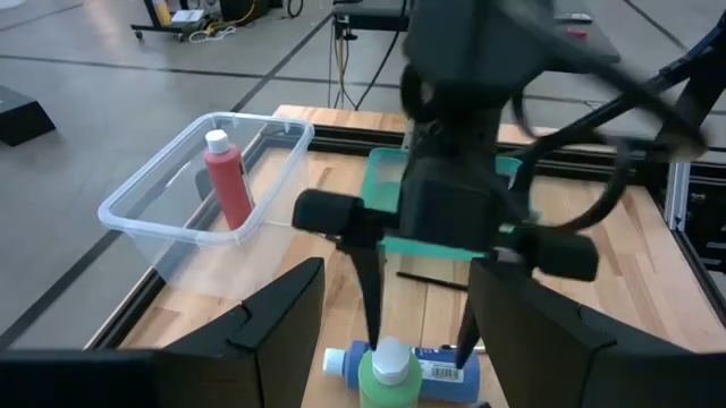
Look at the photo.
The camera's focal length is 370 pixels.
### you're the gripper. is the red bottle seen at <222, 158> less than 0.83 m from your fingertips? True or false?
True

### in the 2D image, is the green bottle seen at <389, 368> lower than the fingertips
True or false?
True

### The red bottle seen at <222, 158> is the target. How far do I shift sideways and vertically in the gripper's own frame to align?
0.200 m to the left, 0.047 m down

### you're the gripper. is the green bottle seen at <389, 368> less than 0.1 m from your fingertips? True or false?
False

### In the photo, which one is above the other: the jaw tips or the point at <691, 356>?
The jaw tips

